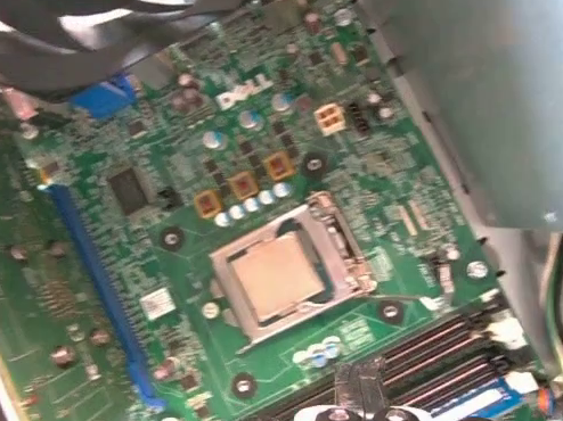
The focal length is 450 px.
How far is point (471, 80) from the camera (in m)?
0.15
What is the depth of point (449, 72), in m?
0.16
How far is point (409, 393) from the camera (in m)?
0.20
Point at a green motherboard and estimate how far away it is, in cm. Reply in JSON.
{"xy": [266, 207], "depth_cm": 20.8}
